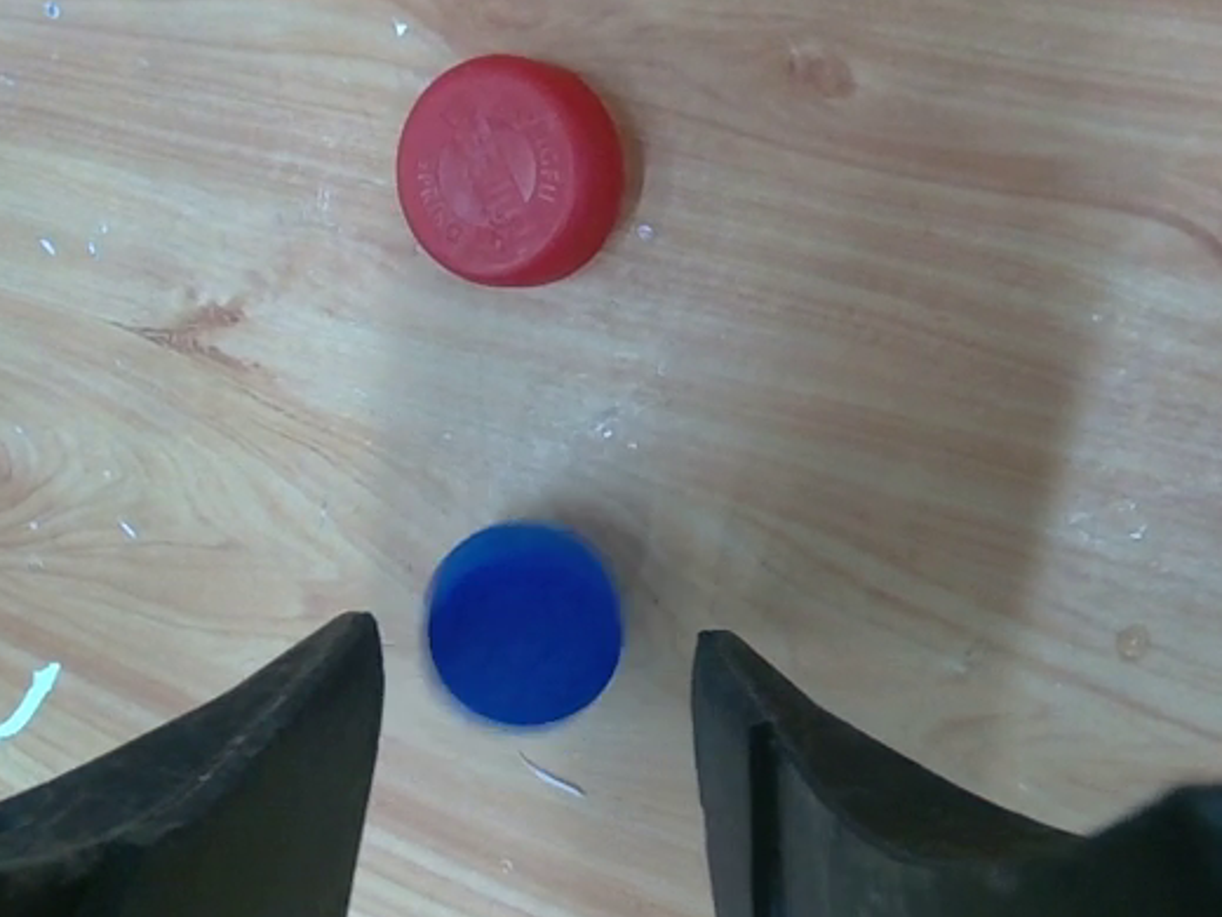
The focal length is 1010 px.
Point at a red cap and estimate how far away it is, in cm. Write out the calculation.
Location: (511, 154)
Edge pixels: (511, 57), (511, 285)
Apparent size = 285 - 57 = 228 px
Physical size: about 3.0 cm
Depth = focal length * physical size / apparent size = 1010 * 3.0 / 228 = 13.3 cm
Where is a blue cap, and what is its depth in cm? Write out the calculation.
Location: (522, 628)
Edge pixels: (524, 523), (524, 725)
Apparent size = 725 - 523 = 202 px
Physical size: about 3.0 cm
Depth = focal length * physical size / apparent size = 1010 * 3.0 / 202 = 15.0 cm
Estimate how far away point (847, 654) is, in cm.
15.1
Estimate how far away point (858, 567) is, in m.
0.15
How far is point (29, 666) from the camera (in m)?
0.21
